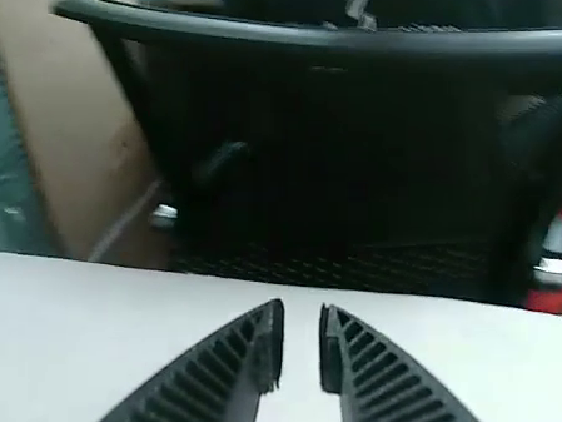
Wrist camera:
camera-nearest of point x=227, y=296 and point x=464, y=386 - point x=464, y=386
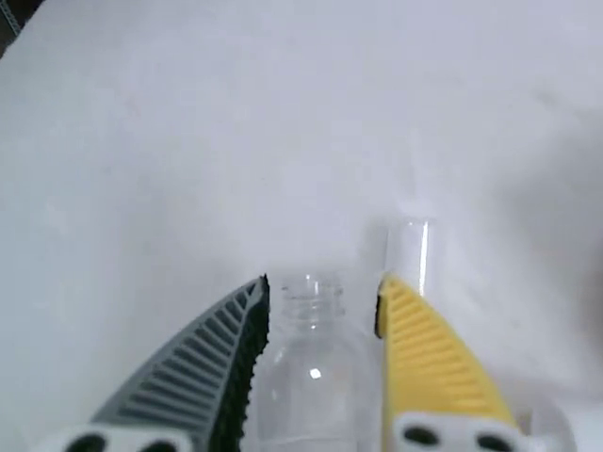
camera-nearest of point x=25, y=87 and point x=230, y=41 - point x=230, y=41
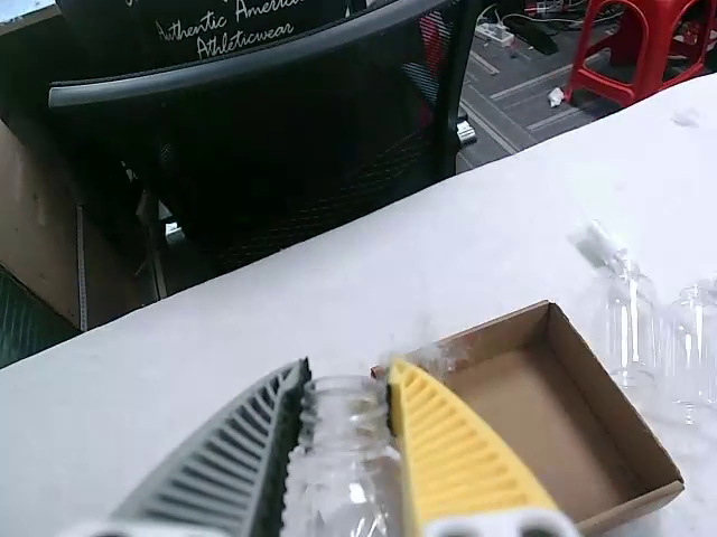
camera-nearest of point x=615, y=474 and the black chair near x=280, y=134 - point x=615, y=474
